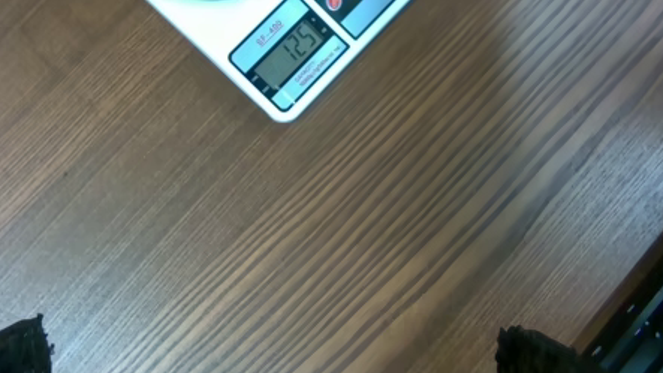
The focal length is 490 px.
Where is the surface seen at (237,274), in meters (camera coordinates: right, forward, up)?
(-0.065, 0.331, -0.061)

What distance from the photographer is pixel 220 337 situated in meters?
0.33

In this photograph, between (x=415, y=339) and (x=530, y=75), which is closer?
(x=415, y=339)

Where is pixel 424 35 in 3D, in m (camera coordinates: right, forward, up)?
(0.067, 0.363, 0.112)

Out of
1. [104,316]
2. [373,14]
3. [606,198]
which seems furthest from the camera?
[606,198]

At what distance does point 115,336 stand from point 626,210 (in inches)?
14.69

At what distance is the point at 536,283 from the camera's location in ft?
1.18

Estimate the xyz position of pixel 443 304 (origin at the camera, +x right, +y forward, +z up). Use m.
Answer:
(0.077, 0.349, -0.082)

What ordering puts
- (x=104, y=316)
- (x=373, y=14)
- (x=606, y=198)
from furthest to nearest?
(x=606, y=198)
(x=373, y=14)
(x=104, y=316)

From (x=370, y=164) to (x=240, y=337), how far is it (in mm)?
150

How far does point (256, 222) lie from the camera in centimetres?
33.6

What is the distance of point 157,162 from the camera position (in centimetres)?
33.0

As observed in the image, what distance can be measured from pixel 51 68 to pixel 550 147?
1.194 ft

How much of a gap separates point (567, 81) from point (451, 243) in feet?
0.49

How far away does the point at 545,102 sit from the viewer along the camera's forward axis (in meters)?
0.37

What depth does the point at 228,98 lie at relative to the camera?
0.34 meters

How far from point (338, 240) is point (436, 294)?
0.08m

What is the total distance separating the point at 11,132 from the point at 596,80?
0.43 m

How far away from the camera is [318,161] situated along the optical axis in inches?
13.58

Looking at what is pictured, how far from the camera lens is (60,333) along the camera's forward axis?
0.31 meters

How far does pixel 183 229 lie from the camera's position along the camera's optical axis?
0.33 meters

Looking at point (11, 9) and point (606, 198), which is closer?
point (11, 9)

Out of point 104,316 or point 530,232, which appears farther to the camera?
point 530,232
